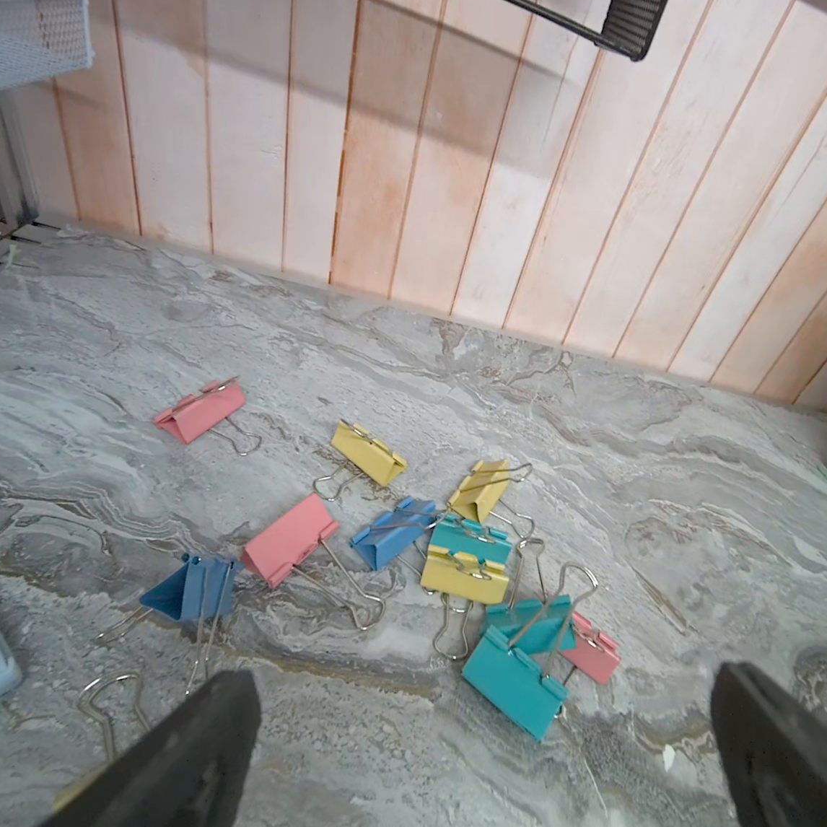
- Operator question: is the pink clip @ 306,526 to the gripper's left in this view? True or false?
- true
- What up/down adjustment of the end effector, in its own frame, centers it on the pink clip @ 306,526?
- down 9.6 cm
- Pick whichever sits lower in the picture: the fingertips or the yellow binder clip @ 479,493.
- the fingertips
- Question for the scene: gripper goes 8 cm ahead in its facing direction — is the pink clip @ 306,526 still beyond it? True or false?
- true
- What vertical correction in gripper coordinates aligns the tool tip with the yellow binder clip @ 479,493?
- down 11.0 cm
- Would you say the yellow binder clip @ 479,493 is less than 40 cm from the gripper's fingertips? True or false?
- true
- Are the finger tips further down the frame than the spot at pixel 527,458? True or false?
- true
